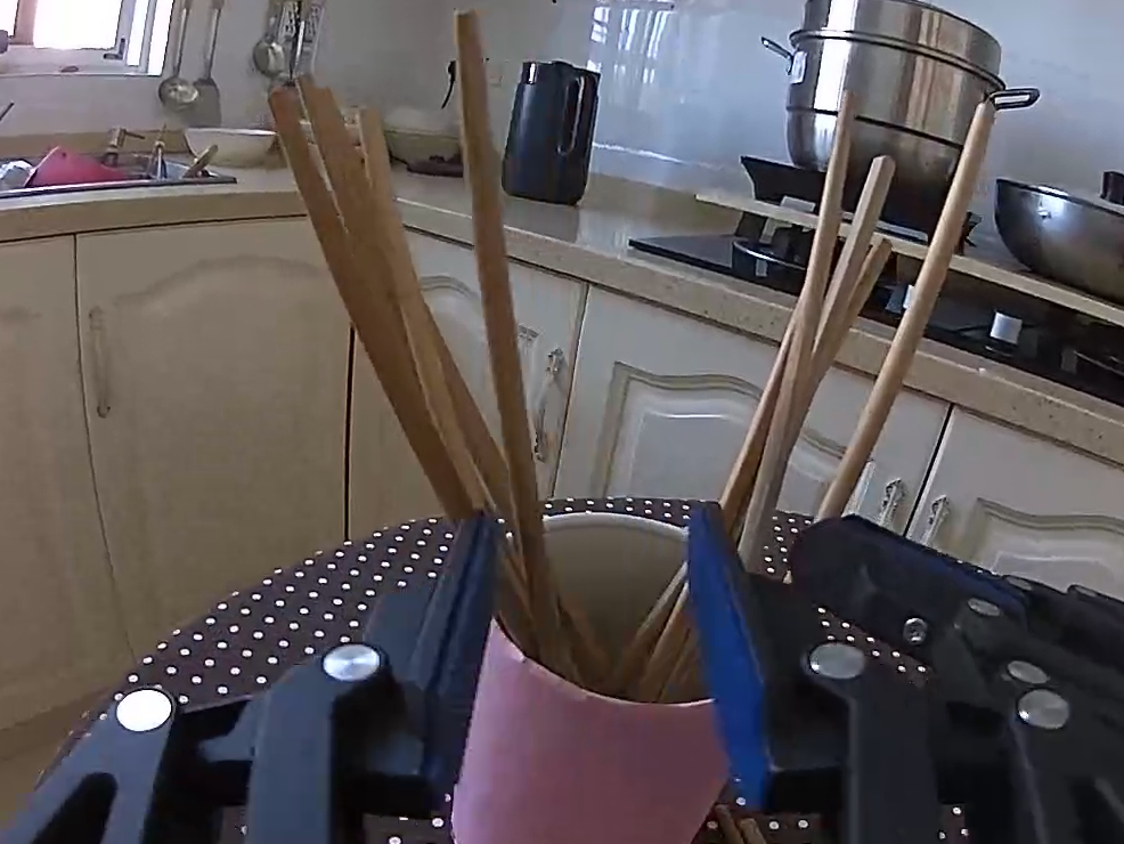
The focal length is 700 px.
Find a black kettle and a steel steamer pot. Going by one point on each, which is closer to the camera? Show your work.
Black kettle: pixel (551, 131), depth ≈ 107.5 cm
Steel steamer pot: pixel (902, 91), depth ≈ 72.0 cm
Comparison: 72.0 < 107.5
Closer: steel steamer pot
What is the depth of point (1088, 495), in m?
0.50
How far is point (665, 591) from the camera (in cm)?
19.8
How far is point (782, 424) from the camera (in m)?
0.18
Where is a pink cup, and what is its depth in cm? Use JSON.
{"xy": [583, 798], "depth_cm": 14.0}
